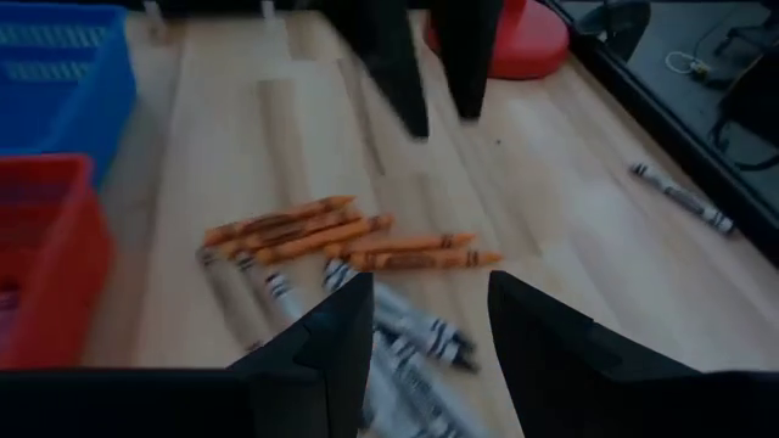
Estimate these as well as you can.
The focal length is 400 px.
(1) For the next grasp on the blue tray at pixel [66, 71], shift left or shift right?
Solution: Hmm, left.
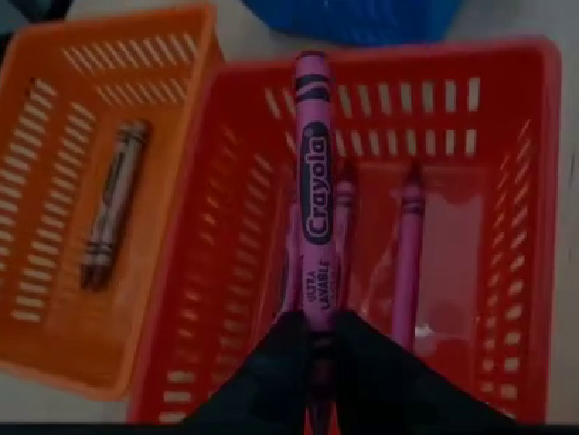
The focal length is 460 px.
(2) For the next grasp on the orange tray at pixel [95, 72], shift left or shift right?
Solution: Hmm, left.
